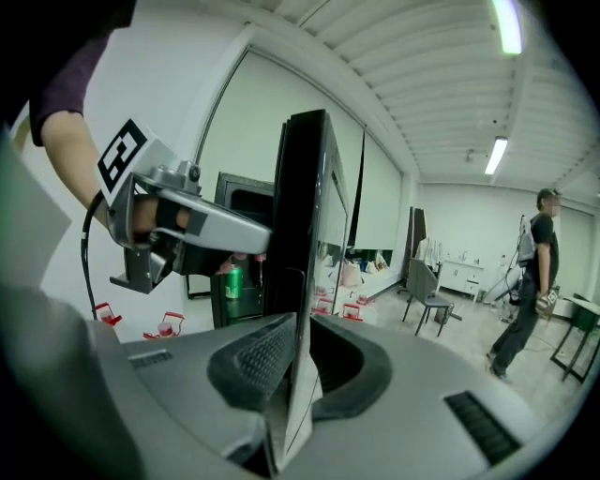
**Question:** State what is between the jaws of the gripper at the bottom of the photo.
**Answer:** An upright thin black panel with a glossy face

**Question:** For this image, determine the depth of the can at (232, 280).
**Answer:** The range from the camera to the can at (232, 280) is 0.51 m.

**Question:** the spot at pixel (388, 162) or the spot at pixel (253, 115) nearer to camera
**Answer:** Looking at the spot at pixel (388, 162) and the spot at pixel (253, 115), the camera sits closer to the spot at pixel (253, 115).

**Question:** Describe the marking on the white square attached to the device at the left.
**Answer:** It has a black-and-white blocky square pattern, like a fiducial marker.

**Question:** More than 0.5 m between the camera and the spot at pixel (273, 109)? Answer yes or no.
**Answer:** Yes

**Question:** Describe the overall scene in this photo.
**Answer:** A wide fisheye view shows a bright room with white walls, a ribbed ceiling and strip lights. In front, gripper jaws surround an upright thin black panel, while a second handheld gripper with a square marker is held by an arm on the left. A person in dark clothes and a cap stands on the right, with a chair and white cabinet in the background.

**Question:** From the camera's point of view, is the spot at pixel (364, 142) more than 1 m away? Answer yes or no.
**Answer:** Yes

